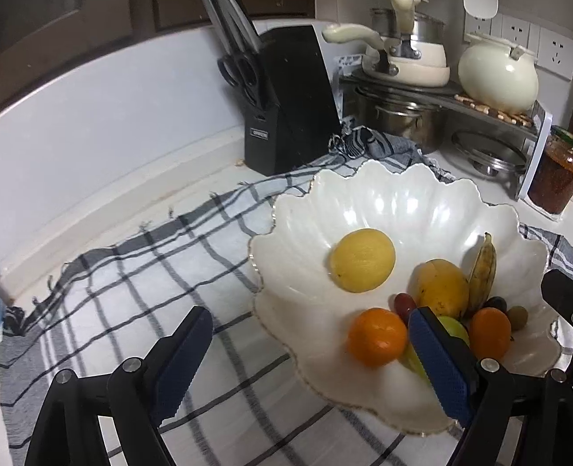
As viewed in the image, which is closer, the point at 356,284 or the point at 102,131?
the point at 356,284

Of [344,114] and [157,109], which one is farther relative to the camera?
[344,114]

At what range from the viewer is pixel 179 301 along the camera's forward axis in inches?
10.48

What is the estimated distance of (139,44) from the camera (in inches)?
10.86

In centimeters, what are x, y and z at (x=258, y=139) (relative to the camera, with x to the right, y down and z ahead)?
(-4.6, -14.6, 41.1)

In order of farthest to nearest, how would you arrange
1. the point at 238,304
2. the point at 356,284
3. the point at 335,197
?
the point at 335,197 > the point at 238,304 > the point at 356,284

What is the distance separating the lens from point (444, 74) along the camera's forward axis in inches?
14.77

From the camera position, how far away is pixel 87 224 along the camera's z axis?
13.35 inches

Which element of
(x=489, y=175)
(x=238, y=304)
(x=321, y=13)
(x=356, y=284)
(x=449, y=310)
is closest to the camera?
(x=449, y=310)

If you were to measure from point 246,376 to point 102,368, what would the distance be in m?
0.156

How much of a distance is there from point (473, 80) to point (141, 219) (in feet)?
1.932

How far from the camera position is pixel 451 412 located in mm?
58

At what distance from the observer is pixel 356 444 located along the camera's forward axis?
152 millimetres

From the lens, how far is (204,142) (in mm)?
432

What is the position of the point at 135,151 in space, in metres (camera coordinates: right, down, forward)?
(-0.234, -0.124, 0.362)

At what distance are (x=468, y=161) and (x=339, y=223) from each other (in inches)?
14.72

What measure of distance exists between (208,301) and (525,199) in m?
0.523

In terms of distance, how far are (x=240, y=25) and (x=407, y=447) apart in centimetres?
45.1

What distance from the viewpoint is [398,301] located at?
217mm

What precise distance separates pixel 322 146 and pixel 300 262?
0.265 m

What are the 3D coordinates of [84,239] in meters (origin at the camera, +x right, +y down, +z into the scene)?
(-0.318, 0.010, 0.343)

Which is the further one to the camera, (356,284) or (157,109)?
(157,109)

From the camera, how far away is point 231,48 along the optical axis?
32.0 centimetres
